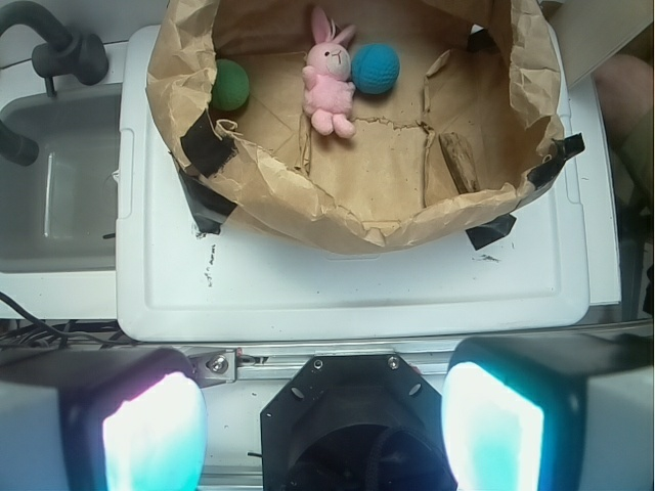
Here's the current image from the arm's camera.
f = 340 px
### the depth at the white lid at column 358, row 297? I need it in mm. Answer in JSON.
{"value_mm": 289}

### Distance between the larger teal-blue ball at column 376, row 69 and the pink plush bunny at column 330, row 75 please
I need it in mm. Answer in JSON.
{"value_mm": 38}

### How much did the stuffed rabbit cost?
Can't tell from the photo

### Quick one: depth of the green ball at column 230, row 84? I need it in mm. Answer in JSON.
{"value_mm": 278}

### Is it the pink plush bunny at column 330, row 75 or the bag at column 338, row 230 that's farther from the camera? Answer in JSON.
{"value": "pink plush bunny"}

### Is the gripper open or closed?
Open

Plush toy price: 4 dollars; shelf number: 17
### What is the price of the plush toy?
4 dollars

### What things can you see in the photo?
A paper bag, a plush bunny, two balls, a wooden piece, black tape, a white lid or board, a sink and a faucet

